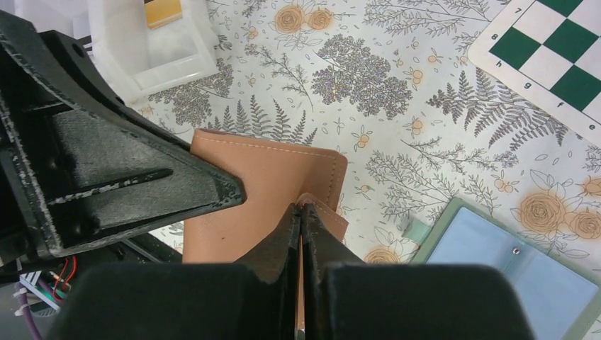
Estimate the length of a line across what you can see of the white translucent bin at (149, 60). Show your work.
Actual size ≈ 13.9 cm
Edge pixels: (93, 51), (214, 51)
Size in pixels = 214 - 93 = 121 px
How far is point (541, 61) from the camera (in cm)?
32.5
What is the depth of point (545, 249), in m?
0.306
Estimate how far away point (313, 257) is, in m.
0.083
